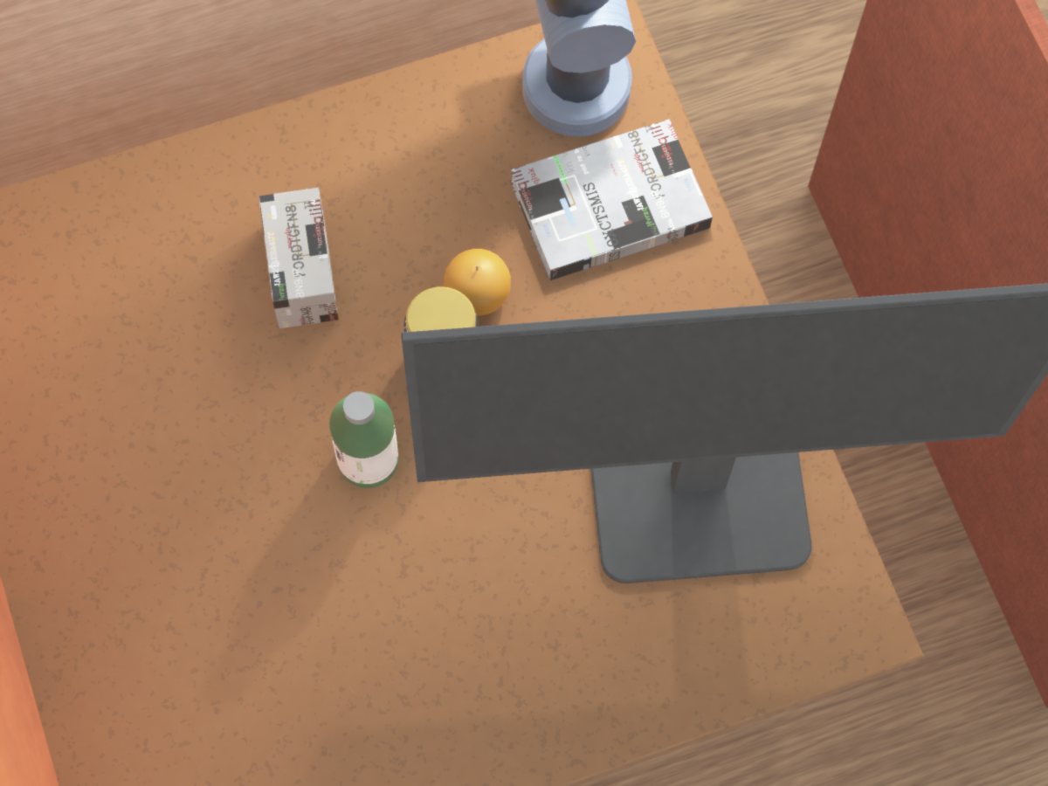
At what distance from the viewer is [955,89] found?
7.881 ft

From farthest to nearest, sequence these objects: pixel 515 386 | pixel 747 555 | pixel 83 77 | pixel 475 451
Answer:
pixel 83 77 → pixel 747 555 → pixel 475 451 → pixel 515 386

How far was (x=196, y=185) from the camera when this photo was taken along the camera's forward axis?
7.382 feet

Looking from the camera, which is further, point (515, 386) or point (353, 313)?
point (353, 313)

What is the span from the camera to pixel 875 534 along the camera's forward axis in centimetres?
287.9

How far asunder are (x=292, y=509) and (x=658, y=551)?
38.4 cm

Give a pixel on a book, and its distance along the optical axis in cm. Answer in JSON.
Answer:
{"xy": [610, 199], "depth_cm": 222.1}

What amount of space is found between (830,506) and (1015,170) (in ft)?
1.58

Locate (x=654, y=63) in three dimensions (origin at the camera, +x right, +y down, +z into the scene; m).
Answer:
(0.149, -0.376, 2.314)

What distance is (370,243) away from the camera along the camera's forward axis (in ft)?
7.31

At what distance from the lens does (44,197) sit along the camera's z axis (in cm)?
224.2

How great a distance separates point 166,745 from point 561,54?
81.5 centimetres

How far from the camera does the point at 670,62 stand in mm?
3150

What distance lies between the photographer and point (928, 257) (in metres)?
2.67

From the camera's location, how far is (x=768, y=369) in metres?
1.78

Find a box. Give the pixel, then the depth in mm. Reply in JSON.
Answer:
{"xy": [298, 258], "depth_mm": 2139}

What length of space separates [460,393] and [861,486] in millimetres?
1267

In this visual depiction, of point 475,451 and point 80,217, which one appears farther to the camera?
point 80,217

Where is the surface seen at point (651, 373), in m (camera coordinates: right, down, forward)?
(0.110, -0.017, 1.761)
